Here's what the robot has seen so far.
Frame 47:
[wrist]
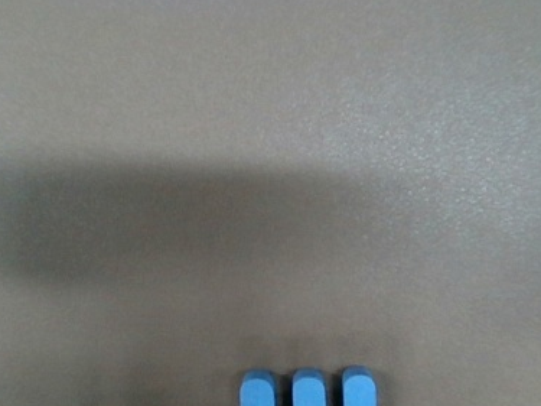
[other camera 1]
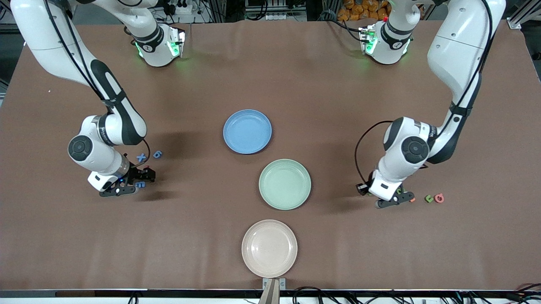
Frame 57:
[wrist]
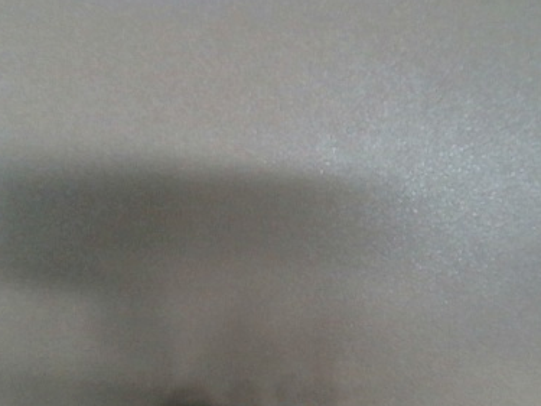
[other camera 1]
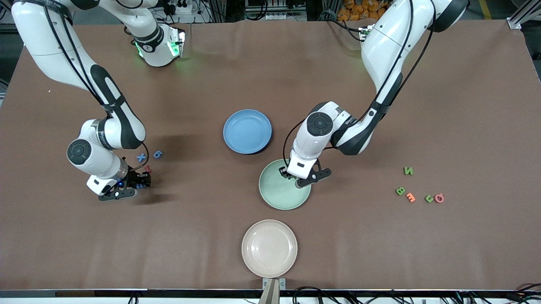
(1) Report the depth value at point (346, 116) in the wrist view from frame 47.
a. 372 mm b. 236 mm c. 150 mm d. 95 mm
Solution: c
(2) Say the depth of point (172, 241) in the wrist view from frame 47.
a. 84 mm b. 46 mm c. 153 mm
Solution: c
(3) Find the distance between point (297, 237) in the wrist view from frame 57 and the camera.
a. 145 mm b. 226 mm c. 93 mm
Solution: a
